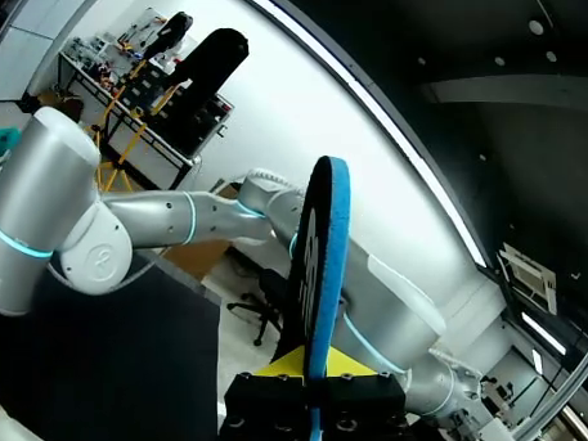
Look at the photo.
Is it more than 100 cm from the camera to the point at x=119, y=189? yes
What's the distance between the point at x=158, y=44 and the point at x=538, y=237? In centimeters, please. Around 519.5 cm.
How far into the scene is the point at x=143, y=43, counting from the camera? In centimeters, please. That's 238.3 cm.
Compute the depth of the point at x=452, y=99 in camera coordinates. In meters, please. Approximately 2.221 m.
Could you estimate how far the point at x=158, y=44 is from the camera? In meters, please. Maybe 1.857 m.
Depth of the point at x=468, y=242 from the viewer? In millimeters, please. Depth: 3734 mm.
